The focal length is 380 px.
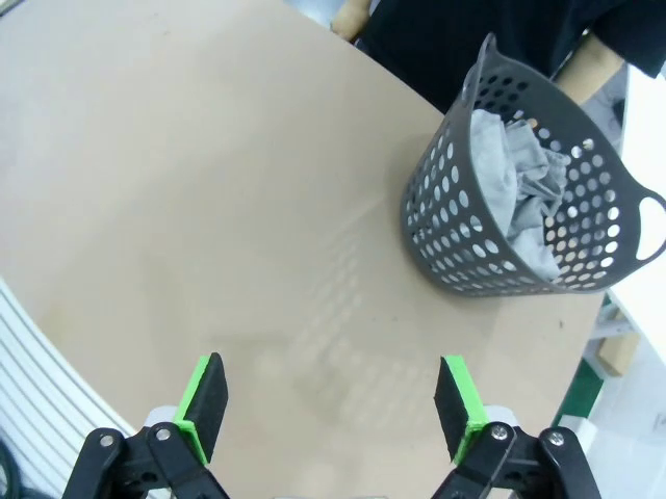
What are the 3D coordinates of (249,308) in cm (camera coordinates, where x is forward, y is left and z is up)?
(40.0, 9.1, -5.5)

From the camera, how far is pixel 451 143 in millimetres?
300

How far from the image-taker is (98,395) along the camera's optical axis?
33.8 cm

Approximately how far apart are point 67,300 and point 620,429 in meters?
1.709

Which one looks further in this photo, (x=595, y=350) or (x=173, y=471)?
(x=595, y=350)

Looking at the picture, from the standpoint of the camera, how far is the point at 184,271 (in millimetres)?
392

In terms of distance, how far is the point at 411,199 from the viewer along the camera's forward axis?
1.341 ft

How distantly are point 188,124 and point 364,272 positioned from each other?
0.288 m

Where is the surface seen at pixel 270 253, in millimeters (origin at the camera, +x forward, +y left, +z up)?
(419, 71, 5)

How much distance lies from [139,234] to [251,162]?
6.20 inches

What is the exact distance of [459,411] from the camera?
10.3 centimetres

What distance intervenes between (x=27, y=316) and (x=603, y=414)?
1814 millimetres

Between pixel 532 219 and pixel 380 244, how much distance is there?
18.4cm

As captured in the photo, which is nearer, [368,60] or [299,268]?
[299,268]

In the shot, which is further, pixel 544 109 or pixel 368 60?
pixel 368 60

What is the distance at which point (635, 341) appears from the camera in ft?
3.985

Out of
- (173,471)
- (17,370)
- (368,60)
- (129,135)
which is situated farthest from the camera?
(368,60)

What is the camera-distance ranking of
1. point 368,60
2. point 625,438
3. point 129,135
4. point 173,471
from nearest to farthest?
point 173,471 < point 129,135 < point 368,60 < point 625,438

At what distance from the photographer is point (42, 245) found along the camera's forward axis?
35.6cm

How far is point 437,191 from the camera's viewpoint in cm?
34.0

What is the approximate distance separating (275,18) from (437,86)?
278 mm

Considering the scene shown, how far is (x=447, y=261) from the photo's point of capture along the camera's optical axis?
0.371m

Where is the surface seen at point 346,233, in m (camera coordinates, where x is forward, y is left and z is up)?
(0.445, -0.015, 0.029)
